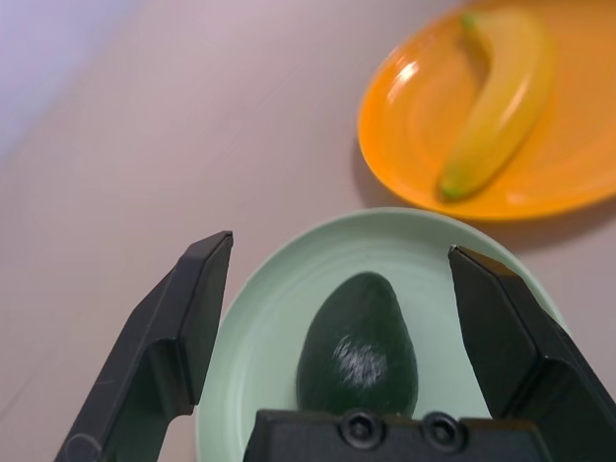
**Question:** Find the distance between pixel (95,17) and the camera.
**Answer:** 66.4 centimetres.

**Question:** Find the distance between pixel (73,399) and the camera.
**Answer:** 31.6 centimetres.

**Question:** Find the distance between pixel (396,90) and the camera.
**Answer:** 28.6 centimetres.

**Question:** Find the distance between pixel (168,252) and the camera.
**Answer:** 34.4 centimetres.

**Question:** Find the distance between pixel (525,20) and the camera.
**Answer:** 24.2 centimetres.

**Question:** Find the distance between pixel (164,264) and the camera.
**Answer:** 33.8 centimetres.

